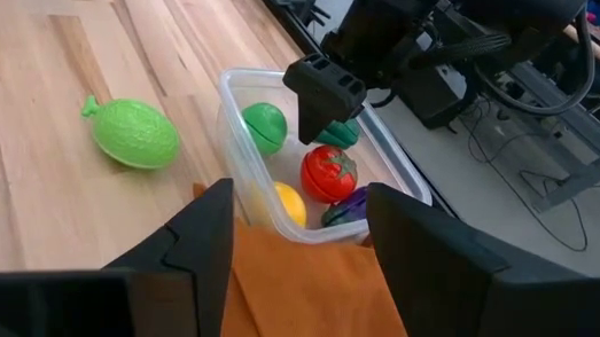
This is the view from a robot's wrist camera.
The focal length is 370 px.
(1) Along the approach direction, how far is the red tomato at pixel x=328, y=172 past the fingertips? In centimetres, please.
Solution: 20.7 cm forward.
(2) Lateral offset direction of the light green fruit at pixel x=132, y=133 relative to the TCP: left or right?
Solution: Left for the light green fruit at pixel x=132, y=133.
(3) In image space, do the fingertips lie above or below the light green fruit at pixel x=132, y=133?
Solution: The fingertips appear below the light green fruit at pixel x=132, y=133 in the picture.
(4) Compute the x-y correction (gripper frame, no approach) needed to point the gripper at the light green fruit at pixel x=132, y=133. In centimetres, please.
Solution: Shift 11.1 cm left and 4.4 cm down.
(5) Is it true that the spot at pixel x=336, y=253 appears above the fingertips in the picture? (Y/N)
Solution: N.
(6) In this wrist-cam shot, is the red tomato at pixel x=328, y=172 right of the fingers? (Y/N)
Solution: Y
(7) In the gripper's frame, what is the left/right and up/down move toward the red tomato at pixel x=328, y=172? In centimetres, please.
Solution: Go 4.9 cm right and 9.5 cm down.
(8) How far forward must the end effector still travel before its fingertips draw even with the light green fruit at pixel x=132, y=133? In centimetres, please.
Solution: Around 17.2 cm to go.
